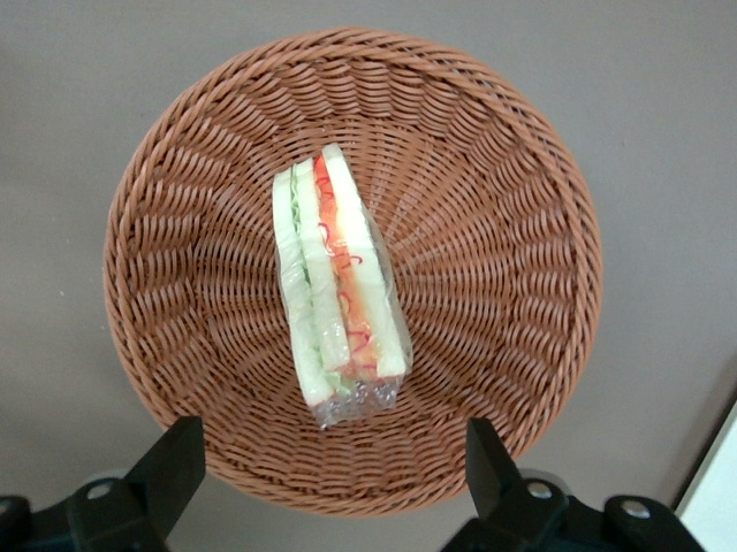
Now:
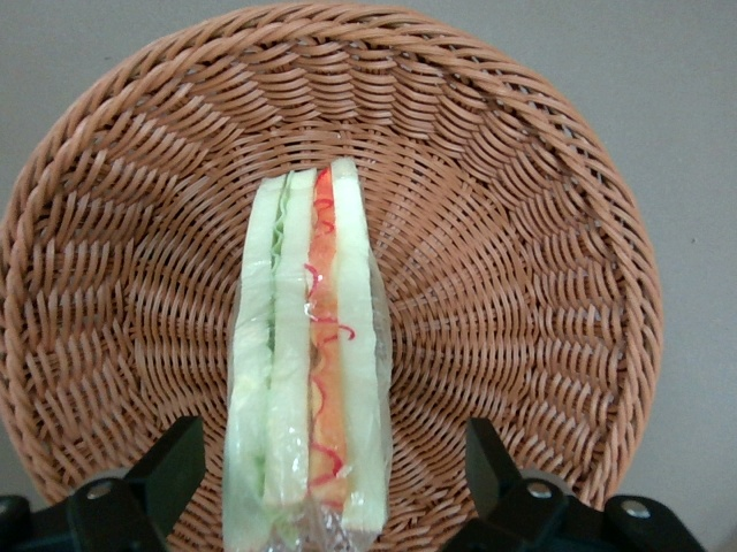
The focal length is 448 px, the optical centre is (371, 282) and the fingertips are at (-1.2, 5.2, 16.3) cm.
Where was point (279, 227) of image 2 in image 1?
[294, 204]
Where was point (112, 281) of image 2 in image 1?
[182, 278]
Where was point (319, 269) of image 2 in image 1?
[328, 223]
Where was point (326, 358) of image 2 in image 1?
[346, 278]
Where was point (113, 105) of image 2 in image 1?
[162, 146]
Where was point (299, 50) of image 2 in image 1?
[280, 74]
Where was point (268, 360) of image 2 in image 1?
[307, 287]
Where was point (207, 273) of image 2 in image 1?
[250, 255]
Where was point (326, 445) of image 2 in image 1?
[357, 329]
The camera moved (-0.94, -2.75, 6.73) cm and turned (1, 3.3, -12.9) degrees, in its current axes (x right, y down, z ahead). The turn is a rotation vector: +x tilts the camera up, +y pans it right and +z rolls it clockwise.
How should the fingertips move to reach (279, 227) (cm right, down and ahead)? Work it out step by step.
Match in image 1: (294, 204)
Lens distortion: small
With the camera's turn undone = (294, 204) rotated by (-1, -3.3, 12.9) degrees = (286, 193)
Parallax in y = 193 - 227 = -34 px
Pixels from centre = 193 - 282 = -89 px
Depth = (focal length * move down - pixels from centre * move ahead) / parallax = (448 * (-2.75) - (-89) * 6.73) / (-34) = (-1232 - (-598.97)) / (-34) = -633.03 / (-34) = 18.6 cm
Right of the camera = (x - centre x) * depth / focal length = (279 - 371) * 18.6 / 448 = -3.8 cm
Down from the camera = (y - centre y) * depth / focal length = (227 - 282) * 18.6 / 448 = -2.3 cm
Offset = (right, down, depth) - fingertips = (-3.8, -2.3, 18.6) - (-1.2, 5.2, 16.3) = (-2.6, -7.5, 2.3) cm
Between the fingers? no
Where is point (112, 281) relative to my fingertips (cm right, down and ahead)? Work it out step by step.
Match in image 1: (182, 278)
Lens distortion: small
With the camera's turn undone = (182, 278) rotated by (-1, -3.3, 12.9) degrees = (156, 240)
Parallax in x = 156 - 112 = 44 px
Pixels from centre = 156 - 371 = -215 px
Depth = (focal length * move right - pixels from centre * move ahead) / parallax = (448 * (-0.94) - (-215) * 6.73) / 44 = (-421.12 - (-1446.95)) / 44 = 1025.83 / 44 = 23.3 cm
Right of the camera: about -13.6 cm
Down from the camera: about 0.0 cm
Offset = (right, down, depth) - fingertips = (-13.6, 0.0, 23.3) - (-1.2, 5.2, 16.3) = (-12.4, -5.2, 7.0) cm
Between the fingers? no
